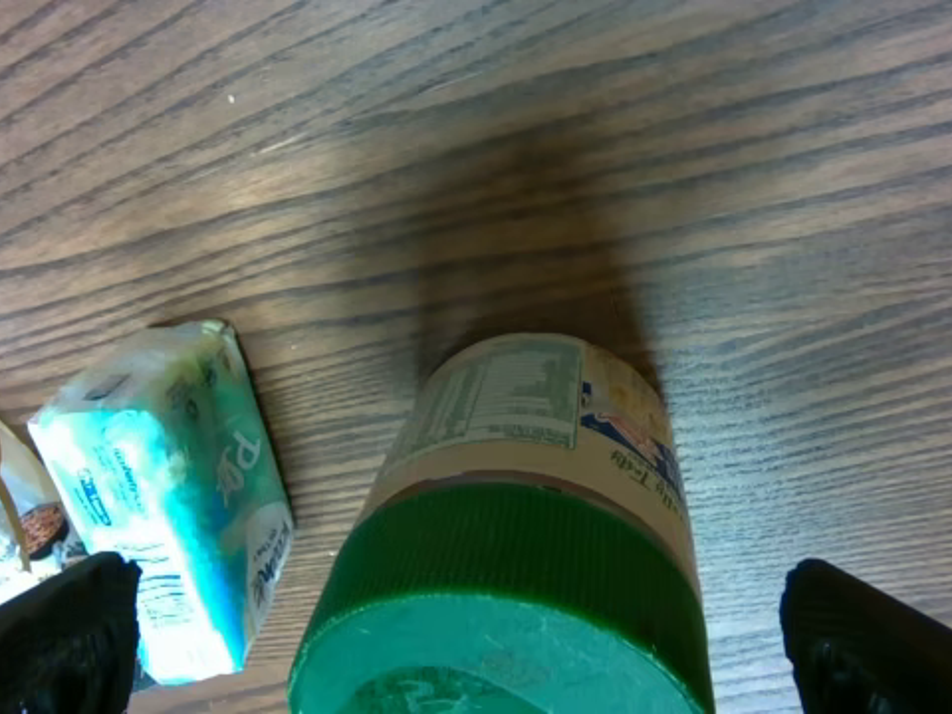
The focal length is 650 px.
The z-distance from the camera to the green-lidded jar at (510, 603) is 7.9 cm.
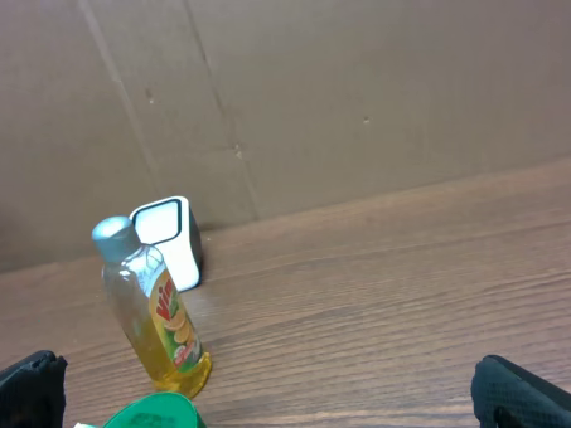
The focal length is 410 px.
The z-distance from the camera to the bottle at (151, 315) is 31.9 cm.
